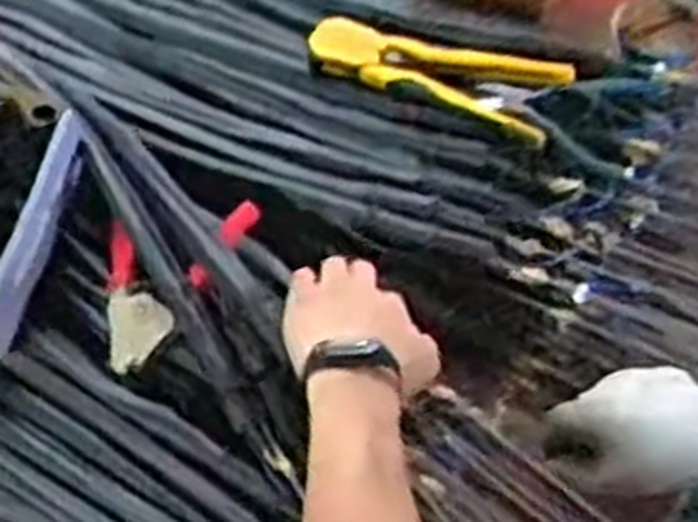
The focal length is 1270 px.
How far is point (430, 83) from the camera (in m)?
0.978
